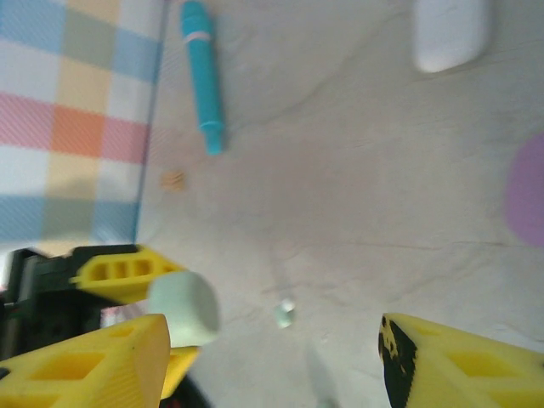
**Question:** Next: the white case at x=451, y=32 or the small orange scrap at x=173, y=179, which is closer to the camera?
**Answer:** the white case

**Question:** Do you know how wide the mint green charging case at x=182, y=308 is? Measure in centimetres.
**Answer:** about 4 cm

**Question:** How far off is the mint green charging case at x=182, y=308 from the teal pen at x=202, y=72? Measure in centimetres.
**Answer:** about 36 cm

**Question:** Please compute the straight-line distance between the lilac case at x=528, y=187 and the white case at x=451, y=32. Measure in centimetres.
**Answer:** about 10 cm

